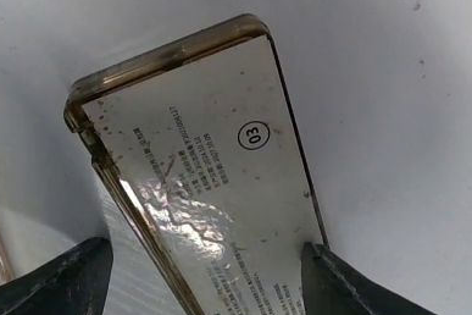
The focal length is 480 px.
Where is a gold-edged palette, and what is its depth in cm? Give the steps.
Position in the image: (201, 186)
Opposite edges: (137, 237), (309, 169)
Size in the image = √((309 - 137)² + (237 - 169)²) = 185 px
Actual size ≈ 5.2 cm
Depth = focal length × actual size / size in the image = 480 × 5.2 / 185 = 13.5 cm
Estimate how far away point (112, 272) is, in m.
0.159
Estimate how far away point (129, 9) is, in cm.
11.0
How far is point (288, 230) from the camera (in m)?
0.145
